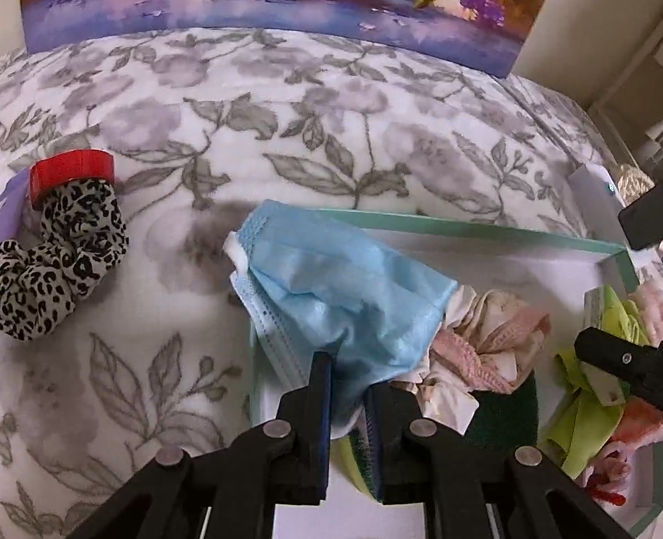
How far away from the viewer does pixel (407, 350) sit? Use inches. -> Roughly 4.1 in from the viewpoint.
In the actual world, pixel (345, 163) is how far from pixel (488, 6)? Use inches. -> Approximately 10.5 in.
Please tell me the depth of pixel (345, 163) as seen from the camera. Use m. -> Its depth is about 0.219 m.
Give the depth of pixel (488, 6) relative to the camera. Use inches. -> Around 10.2 in.
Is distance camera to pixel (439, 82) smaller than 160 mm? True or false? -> false
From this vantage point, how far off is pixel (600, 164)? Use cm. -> Roughly 32.6 cm.
